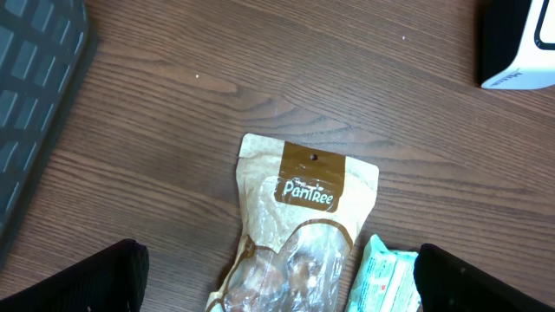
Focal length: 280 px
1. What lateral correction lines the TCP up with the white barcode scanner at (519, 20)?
238mm right
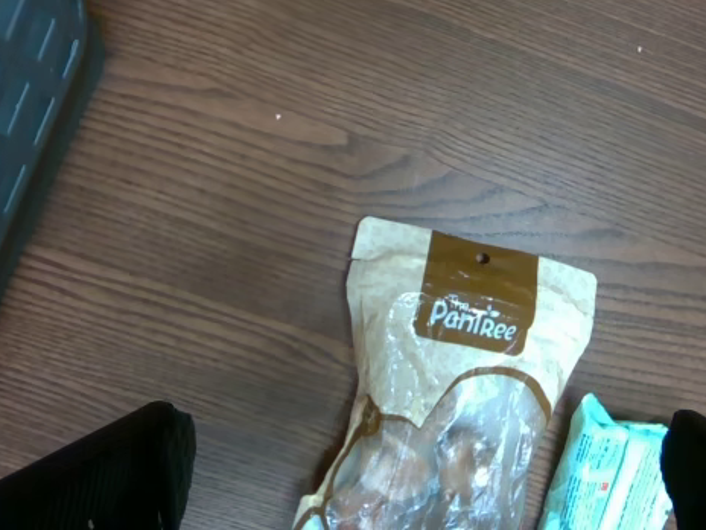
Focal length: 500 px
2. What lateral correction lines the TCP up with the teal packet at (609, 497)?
110mm right
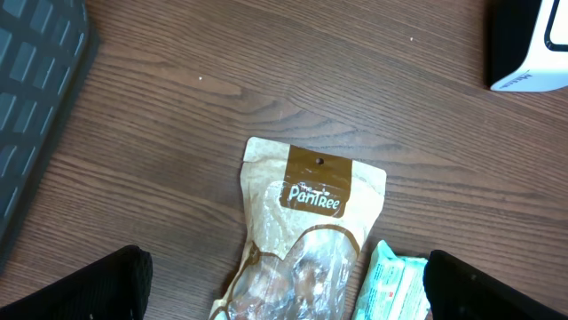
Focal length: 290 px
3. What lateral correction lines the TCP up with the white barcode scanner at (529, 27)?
237mm right
